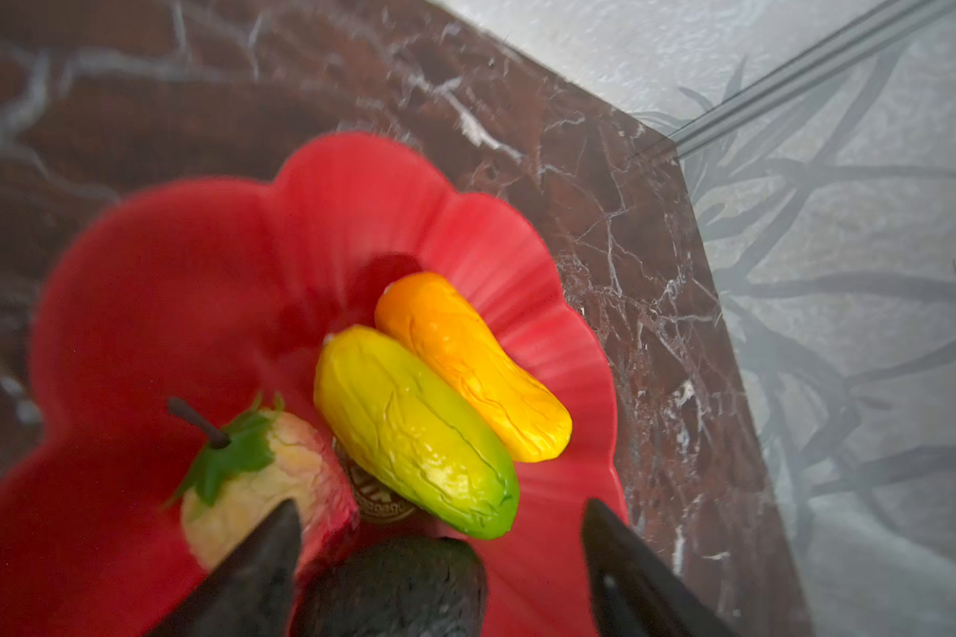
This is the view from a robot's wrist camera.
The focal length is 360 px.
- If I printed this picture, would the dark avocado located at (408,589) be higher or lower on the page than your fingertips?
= Lower
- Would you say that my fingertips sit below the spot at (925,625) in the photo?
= No
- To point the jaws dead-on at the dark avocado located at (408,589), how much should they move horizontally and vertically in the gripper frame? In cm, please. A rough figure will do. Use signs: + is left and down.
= [+1, +5]
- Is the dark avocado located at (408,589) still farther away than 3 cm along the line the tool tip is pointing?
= No
